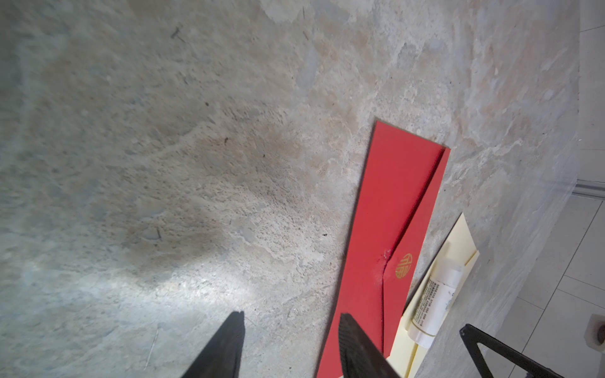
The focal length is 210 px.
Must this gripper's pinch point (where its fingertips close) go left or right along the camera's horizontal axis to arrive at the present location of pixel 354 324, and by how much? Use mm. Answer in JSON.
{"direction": "right", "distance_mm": 26}

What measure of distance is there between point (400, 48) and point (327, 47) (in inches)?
2.40

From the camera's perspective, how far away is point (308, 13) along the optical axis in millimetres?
107

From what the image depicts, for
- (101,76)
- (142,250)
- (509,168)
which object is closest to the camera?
(101,76)

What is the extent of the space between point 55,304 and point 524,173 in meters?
0.523

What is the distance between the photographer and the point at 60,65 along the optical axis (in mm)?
72

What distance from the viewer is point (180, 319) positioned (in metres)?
0.115

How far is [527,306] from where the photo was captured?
570mm

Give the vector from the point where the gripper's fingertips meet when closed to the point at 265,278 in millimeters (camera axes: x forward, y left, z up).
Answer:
(42, 17, 5)

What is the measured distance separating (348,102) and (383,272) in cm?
14.6

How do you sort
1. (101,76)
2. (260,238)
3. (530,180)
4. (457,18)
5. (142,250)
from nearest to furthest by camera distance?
(101,76), (142,250), (260,238), (457,18), (530,180)

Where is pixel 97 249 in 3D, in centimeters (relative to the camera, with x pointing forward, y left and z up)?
(9.0, 8.3, -1.9)

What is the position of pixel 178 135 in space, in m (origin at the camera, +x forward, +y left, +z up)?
(0.093, 0.050, 0.027)

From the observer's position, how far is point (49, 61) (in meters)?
0.070

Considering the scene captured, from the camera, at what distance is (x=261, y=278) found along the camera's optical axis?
0.443ft

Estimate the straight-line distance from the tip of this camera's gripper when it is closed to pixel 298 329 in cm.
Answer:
8.3

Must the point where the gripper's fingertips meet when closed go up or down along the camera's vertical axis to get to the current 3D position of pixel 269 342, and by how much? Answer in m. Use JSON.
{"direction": "down", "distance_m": 0.044}

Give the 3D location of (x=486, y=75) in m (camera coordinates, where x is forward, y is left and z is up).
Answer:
(0.202, -0.187, 0.113)

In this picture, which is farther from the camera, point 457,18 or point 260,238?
point 457,18

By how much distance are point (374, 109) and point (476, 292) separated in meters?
0.405

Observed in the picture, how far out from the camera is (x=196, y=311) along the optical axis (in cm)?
11.9

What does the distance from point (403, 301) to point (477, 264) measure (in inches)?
7.71

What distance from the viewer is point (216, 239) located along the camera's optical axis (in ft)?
0.373

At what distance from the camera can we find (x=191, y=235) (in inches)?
4.20

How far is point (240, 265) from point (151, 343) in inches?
2.26

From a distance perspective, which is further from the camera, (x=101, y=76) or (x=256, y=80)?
(x=256, y=80)

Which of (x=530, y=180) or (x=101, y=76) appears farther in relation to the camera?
(x=530, y=180)
